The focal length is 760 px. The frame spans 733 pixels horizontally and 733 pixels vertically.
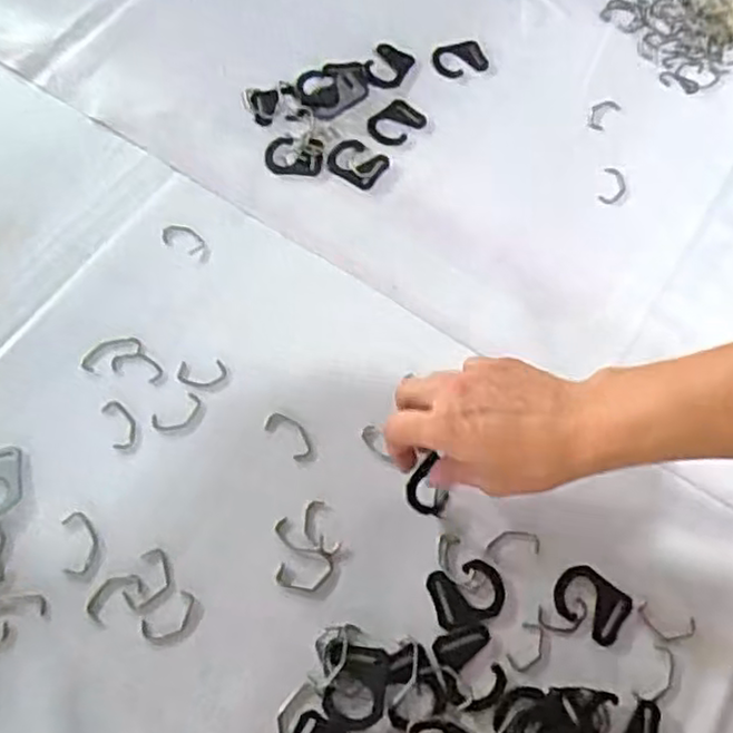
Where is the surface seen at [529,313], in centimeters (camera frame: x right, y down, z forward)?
(11.6, -3.8, 53.9)

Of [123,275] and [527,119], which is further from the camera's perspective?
[527,119]

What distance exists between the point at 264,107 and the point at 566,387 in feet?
1.194

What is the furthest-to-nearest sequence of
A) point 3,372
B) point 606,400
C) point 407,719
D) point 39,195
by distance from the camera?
point 39,195, point 3,372, point 407,719, point 606,400

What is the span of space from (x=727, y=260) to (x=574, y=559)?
25.8 cm

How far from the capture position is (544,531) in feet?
1.540

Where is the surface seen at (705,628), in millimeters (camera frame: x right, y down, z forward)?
(202, 156, 451)

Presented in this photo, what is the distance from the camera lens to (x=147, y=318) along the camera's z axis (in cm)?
52.4

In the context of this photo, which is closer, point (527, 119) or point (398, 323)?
point (398, 323)

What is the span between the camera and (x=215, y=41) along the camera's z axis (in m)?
0.627

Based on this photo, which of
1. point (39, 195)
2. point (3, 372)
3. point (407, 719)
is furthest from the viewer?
point (39, 195)

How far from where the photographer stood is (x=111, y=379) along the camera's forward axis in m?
0.501

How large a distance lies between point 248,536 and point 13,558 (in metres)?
0.139

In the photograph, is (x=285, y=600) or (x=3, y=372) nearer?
(x=285, y=600)

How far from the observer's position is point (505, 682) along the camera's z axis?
0.431 metres

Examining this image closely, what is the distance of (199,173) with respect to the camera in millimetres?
576

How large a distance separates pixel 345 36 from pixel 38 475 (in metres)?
0.427

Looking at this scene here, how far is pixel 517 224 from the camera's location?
1.870 feet

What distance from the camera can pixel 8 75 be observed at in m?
0.606

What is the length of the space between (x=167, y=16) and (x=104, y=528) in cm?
43.3

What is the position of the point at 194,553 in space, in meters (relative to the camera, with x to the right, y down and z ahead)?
(-0.103, 0.112, 0.454)

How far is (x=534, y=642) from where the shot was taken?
1.452ft

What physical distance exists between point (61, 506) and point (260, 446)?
12.5cm
